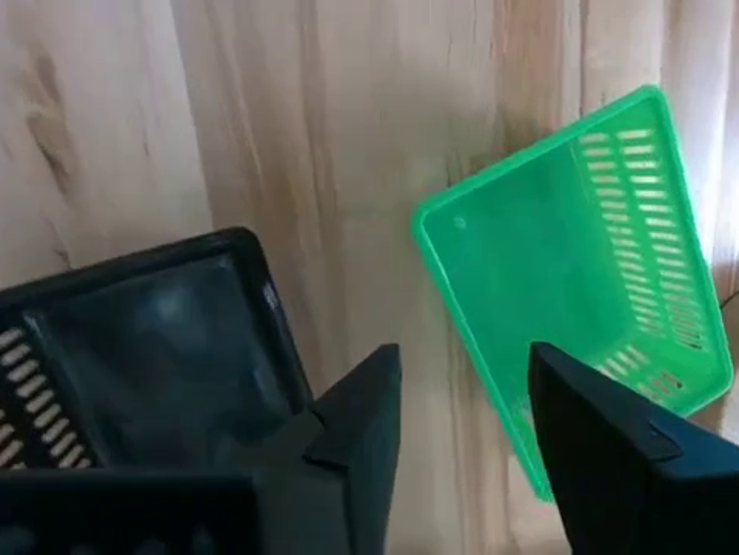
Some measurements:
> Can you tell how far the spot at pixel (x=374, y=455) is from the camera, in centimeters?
About 7.2 cm
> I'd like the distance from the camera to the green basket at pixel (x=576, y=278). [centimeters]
About 26.3 cm
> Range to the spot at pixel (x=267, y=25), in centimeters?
About 20.7 cm
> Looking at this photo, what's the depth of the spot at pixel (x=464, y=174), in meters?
About 0.239 m
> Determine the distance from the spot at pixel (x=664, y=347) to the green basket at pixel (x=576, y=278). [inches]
About 2.4 in
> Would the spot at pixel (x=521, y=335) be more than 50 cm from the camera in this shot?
Nope
